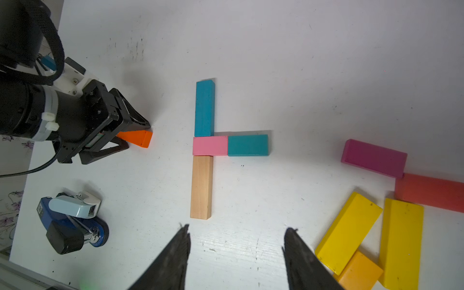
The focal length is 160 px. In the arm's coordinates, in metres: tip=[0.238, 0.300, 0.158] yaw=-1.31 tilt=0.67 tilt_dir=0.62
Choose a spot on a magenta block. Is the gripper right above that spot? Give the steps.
Magenta block: pixel (374, 158)
Going straight down, the gripper lands at: (263, 199)
Offset right in the image: about 0.135 m
Offset up in the image: about 0.052 m
Image right, in the arm's axes = (cos(yaw), sin(yaw)) = (cos(-1.31), sin(-1.31)) = (0.258, -0.966)
Image up, in the arm's axes = (-sin(yaw), cos(yaw)) = (0.966, 0.258)
Move = offset right * image right + offset up * image up = 0.135 * (0.258, -0.966) + 0.052 * (0.966, 0.258) = (0.085, -0.117) m
Target = tip + move = (0.238, 0.300) + (0.085, -0.117) = (0.323, 0.183) m
Length of the move = sqrt(0.085^2 + (-0.117)^2) = 0.145 m
Lined up (within 0.02 m)? 0.145 >= 0.02, so no
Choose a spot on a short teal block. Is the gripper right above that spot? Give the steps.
Short teal block: pixel (248, 145)
Going straight down, the gripper lands at: (263, 199)
Offset right in the image: about -0.018 m
Offset up in the image: about 0.072 m
Image right, in the arm's axes = (cos(yaw), sin(yaw)) = (cos(-1.31), sin(-1.31)) = (0.258, -0.966)
Image up, in the arm's axes = (-sin(yaw), cos(yaw)) = (0.966, 0.258)
Move = offset right * image right + offset up * image up = -0.018 * (0.258, -0.966) + 0.072 * (0.966, 0.258) = (0.065, 0.036) m
Target = tip + move = (0.238, 0.300) + (0.065, 0.036) = (0.303, 0.336) m
Length of the move = sqrt(0.065^2 + 0.036^2) = 0.074 m
Lined up (within 0.02 m)? 0.074 >= 0.02, so no
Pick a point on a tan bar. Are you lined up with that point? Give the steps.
Tan bar: pixel (201, 186)
Going straight down, the gripper lands at: (263, 199)
Offset right in the image: about -0.092 m
Offset up in the image: about 0.015 m
Image right, in the arm's axes = (cos(yaw), sin(yaw)) = (cos(-1.31), sin(-1.31)) = (0.258, -0.966)
Image up, in the arm's axes = (-sin(yaw), cos(yaw)) = (0.966, 0.258)
Move = offset right * image right + offset up * image up = -0.092 * (0.258, -0.966) + 0.015 * (0.966, 0.258) = (-0.009, 0.093) m
Target = tip + move = (0.238, 0.300) + (-0.009, 0.093) = (0.229, 0.393) m
Length of the move = sqrt((-0.009)^2 + 0.093^2) = 0.093 m
Lined up (within 0.02 m)? 0.093 >= 0.02, so no
